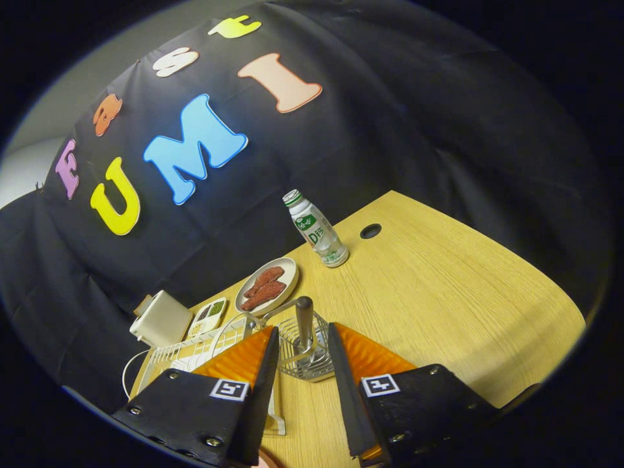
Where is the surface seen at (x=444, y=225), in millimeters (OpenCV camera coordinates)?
(254, -20, 353)

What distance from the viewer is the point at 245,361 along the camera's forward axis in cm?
8.7

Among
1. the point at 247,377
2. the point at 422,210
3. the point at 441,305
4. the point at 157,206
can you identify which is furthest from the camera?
the point at 157,206

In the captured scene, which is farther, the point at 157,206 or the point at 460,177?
the point at 157,206

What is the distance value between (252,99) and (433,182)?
67.2 centimetres

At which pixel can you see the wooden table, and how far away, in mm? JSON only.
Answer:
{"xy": [439, 305], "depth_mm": 222}

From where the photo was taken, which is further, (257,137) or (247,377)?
(257,137)

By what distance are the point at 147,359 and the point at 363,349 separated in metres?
0.960

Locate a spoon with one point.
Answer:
(305, 316)

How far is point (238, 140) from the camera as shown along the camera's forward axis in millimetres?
579

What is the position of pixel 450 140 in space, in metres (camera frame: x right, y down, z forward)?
(0.425, -0.333, 0.489)

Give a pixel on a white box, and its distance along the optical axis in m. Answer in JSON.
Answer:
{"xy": [160, 318], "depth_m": 0.500}

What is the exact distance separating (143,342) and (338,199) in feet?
4.265

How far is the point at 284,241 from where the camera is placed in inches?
27.42

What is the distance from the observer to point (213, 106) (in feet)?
1.723

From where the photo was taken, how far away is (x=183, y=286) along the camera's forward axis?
73.8cm

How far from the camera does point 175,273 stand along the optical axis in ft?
2.357

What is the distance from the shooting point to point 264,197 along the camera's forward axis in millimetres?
645

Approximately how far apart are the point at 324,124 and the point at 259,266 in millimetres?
579

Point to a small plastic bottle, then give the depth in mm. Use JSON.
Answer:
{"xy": [320, 231], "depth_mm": 407}

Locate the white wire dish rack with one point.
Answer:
(192,351)

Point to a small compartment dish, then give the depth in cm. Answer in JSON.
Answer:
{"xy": [208, 316], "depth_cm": 56.1}

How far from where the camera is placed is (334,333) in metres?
0.119
